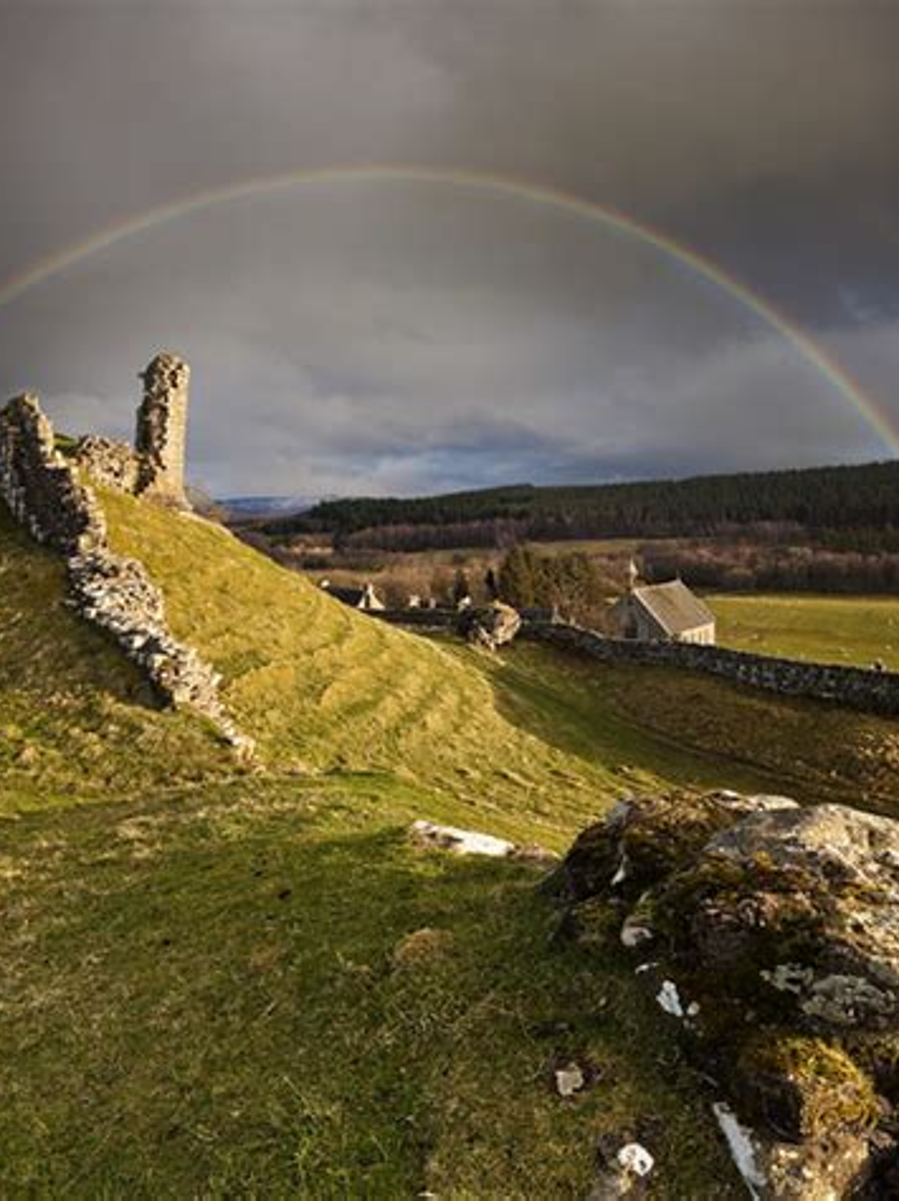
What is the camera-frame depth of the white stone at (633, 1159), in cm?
673.0
